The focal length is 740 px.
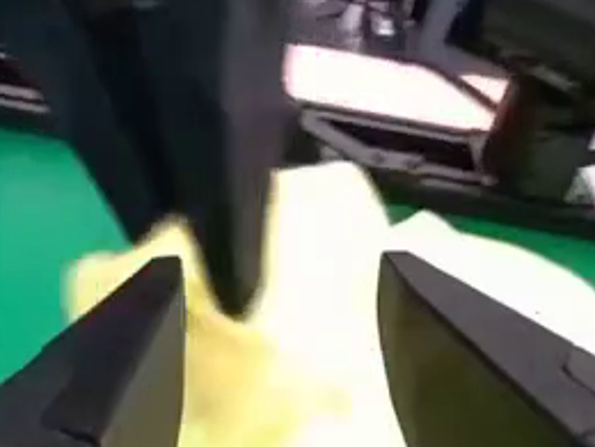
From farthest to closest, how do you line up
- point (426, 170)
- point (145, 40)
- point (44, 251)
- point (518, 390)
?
point (426, 170) → point (44, 251) → point (145, 40) → point (518, 390)

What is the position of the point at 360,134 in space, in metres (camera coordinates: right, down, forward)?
(0.038, -0.056, 0.470)

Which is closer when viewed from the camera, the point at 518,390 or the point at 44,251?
the point at 518,390

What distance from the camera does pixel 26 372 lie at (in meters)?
0.07

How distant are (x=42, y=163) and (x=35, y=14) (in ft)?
1.12

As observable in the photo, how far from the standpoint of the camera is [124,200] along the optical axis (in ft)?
0.37

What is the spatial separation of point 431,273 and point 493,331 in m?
0.02

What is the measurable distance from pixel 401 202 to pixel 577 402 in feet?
1.25

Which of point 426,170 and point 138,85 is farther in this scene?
point 426,170

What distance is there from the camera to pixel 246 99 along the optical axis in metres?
0.10

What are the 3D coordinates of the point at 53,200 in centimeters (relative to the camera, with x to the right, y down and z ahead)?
(-13.5, -1.3, 39.8)

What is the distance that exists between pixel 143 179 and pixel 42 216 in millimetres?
299

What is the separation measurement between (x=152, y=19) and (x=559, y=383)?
0.217 feet

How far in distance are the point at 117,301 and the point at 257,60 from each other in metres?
0.04

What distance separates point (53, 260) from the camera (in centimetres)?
36.4

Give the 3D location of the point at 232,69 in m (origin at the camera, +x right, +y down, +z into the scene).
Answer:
(-0.009, -0.021, 0.099)

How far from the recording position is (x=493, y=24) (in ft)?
1.29

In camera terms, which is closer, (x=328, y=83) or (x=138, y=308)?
(x=138, y=308)

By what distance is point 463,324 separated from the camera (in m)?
0.08

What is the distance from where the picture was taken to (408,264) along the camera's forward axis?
0.10 metres

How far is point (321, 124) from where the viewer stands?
0.45m

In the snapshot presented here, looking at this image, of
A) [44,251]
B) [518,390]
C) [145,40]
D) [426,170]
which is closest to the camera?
[518,390]

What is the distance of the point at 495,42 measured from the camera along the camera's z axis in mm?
404
